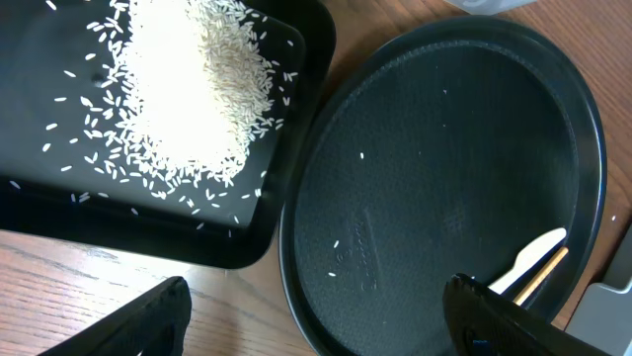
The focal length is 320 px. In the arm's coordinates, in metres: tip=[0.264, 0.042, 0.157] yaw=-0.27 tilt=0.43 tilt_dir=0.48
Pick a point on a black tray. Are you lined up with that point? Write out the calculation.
Black tray: at (100, 222)
Going straight down, the gripper lands at: (250, 186)
Offset right in the picture ≈ -0.103 m
Offset up in the picture ≈ -0.019 m
Picture right, in the arm's axes = (cos(yaw), sin(yaw)) = (cos(-0.27), sin(-0.27)) = (0.964, -0.267)
Picture up, in the arm's axes = (-sin(yaw), cos(yaw)) = (0.267, 0.964)
Move = offset right × picture right + offset up × picture up = -0.103 × (0.964, -0.267) + (-0.019) × (0.267, 0.964) = (-0.104, 0.009) m
Goal = tip + move = (0.264, 0.042) + (-0.104, 0.009) = (0.160, 0.051) m
Distance to move = √((-0.104)² + 0.009²) = 0.104 m
Lined up (within 0.02 m)? 0.104 ≥ 0.02, so no
